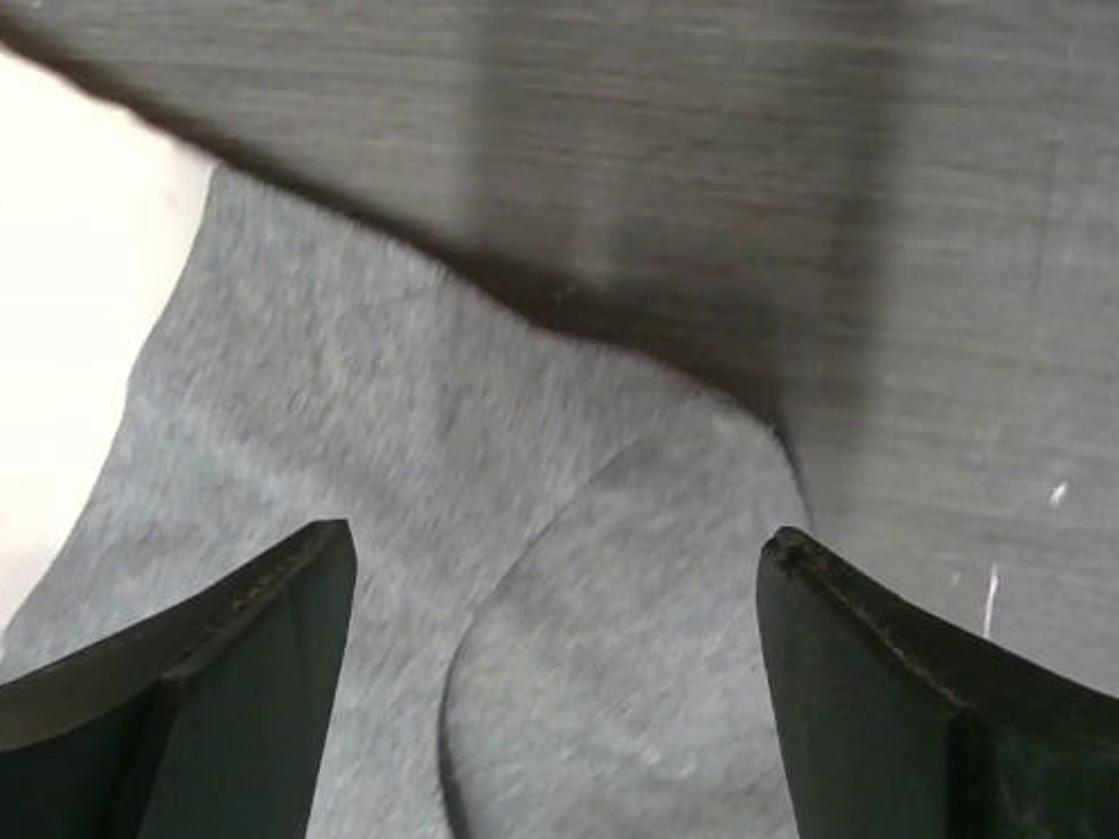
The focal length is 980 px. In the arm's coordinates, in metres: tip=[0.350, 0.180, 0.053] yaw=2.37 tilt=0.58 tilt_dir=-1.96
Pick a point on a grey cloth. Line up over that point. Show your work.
Grey cloth: at (561, 493)
Going straight down, the gripper lands at: (603, 449)
Offset right in the picture: about -0.008 m
Offset up in the picture: about -0.010 m
Picture right, in the arm's axes = (cos(yaw), sin(yaw)) = (cos(2.37), sin(2.37)) = (-0.717, 0.697)
Picture up, in the arm's axes = (-sin(yaw), cos(yaw)) = (-0.697, -0.717)
Move = offset right * picture right + offset up * picture up = -0.008 * (-0.717, 0.697) + (-0.010) * (-0.697, -0.717) = (0.013, 0.002) m
Target = tip + move = (0.350, 0.180) + (0.013, 0.002) = (0.363, 0.182) m
Length of the move = sqrt(0.013^2 + 0.002^2) = 0.013 m
Lined up before the move (within 0.02 m)? 0.013 < 0.02, so yes
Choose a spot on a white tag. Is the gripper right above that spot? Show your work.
White tag: at (25, 221)
Going straight down, the gripper lands at: (603, 449)
Offset right in the picture: about -0.120 m
Offset up in the picture: about 0.041 m
Picture right, in the arm's axes = (cos(yaw), sin(yaw)) = (cos(2.37), sin(2.37)) = (-0.717, 0.697)
Picture up, in the arm's axes = (-sin(yaw), cos(yaw)) = (-0.697, -0.717)
Move = offset right * picture right + offset up * picture up = -0.120 * (-0.717, 0.697) + 0.041 * (-0.697, -0.717) = (0.057, -0.113) m
Target = tip + move = (0.350, 0.180) + (0.057, -0.113) = (0.407, 0.067) m
Length of the move = sqrt(0.057^2 + (-0.113)^2) = 0.127 m
Lined up (within 0.02 m)? 0.127 >= 0.02, so no
